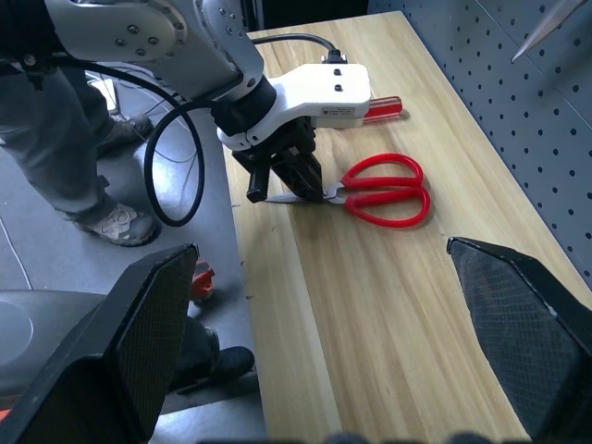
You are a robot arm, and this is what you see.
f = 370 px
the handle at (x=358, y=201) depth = 35.3 centimetres.
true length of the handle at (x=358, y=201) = 7.2 centimetres.
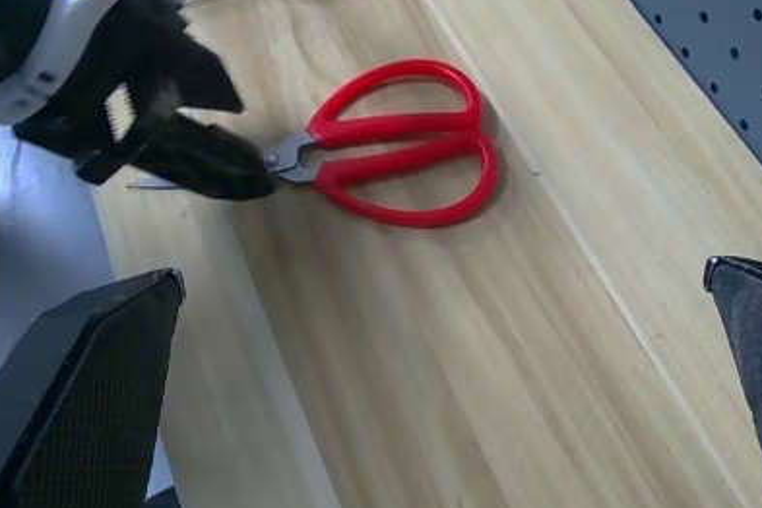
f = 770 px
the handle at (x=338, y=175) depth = 34.0 centimetres.
